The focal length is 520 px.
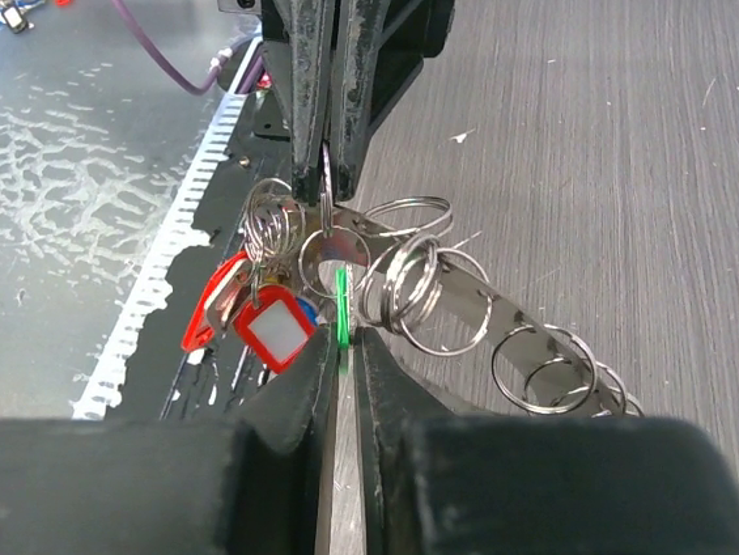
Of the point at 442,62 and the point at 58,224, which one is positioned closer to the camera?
the point at 58,224

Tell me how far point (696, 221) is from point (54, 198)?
20.74 inches

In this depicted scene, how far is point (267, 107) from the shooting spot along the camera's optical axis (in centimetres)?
47.0

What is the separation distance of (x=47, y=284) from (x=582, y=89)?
0.478 m

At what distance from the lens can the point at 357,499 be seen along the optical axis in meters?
0.307

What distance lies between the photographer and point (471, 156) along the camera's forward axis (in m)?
0.424

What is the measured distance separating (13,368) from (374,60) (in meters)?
0.390

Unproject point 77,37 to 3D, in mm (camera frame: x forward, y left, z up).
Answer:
(572, 334, 275)

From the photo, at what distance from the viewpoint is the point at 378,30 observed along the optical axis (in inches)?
4.52

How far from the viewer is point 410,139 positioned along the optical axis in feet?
1.446

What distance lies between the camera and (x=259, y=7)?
0.171 meters

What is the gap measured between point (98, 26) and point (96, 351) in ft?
1.363

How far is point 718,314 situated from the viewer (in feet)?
1.106

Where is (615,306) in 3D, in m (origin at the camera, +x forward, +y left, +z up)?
(0.348, -0.165, -0.020)

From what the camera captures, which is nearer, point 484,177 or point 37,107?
point 484,177

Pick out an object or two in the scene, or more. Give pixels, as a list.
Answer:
- keys (263, 321)
- green-headed key (342, 306)

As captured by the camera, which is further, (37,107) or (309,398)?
(37,107)

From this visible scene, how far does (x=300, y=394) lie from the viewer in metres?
0.093
